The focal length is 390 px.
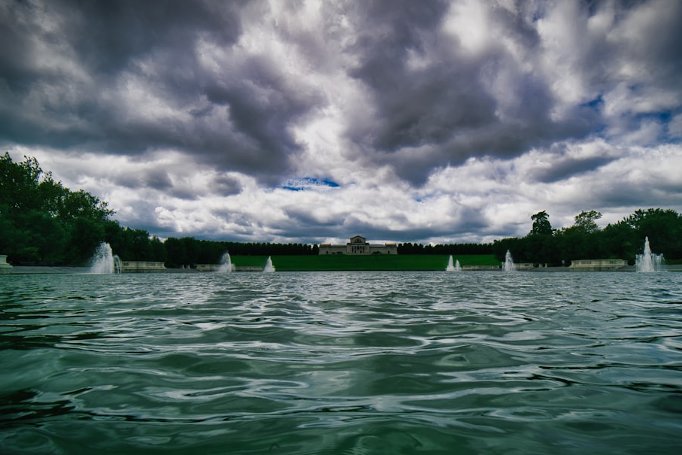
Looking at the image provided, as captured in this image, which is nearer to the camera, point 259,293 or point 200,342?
point 200,342

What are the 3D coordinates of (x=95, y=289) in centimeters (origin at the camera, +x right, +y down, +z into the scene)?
(-1198, 305, 1935)

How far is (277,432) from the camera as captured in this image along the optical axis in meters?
2.52

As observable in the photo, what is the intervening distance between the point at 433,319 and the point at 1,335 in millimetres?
7459

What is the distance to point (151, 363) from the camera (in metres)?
4.47

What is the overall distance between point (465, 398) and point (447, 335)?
3147mm

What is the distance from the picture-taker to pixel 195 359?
4.68 metres

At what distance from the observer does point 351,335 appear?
6.31m

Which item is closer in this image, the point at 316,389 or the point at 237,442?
the point at 237,442

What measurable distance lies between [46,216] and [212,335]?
236ft

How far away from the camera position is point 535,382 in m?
3.57

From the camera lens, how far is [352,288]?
21163 mm

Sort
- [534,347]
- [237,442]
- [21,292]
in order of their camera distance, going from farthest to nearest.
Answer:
[21,292] > [534,347] > [237,442]

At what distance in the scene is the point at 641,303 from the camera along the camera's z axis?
1109 centimetres

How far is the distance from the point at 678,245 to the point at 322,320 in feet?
318

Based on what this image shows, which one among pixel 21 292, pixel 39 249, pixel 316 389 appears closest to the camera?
pixel 316 389

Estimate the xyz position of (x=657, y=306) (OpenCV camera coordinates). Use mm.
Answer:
(8649, 2170, 10294)

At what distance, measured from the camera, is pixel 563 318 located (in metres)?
7.95

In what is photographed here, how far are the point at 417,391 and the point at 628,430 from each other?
1545 millimetres

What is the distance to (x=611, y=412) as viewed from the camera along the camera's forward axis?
280 centimetres

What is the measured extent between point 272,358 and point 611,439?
138 inches

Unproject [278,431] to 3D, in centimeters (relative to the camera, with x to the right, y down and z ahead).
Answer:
(-41, 135, 254)

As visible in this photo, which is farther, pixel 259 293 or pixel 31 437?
pixel 259 293
